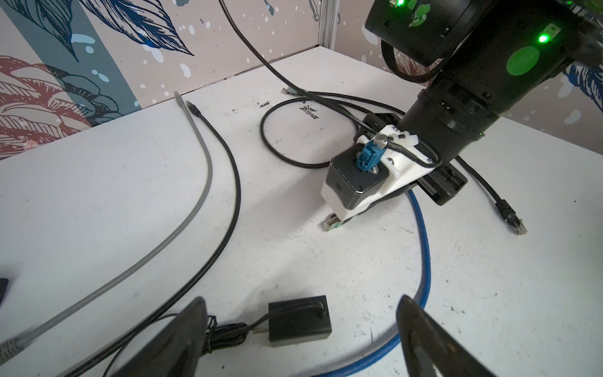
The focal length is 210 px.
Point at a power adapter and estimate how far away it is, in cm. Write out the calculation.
Pixel: (300, 326)
Edge pixels: (268, 325), (329, 316)
Span in the image = sqrt((329 - 268)^2 + (325 - 316)^2) = 62 px
Real span ≈ 4.8 cm
Distance = focal length * real span / span in the image = 210 * 4.8 / 62 = 16.3 cm
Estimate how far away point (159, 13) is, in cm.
39.5
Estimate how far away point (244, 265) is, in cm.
22.5
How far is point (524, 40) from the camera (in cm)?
13.1
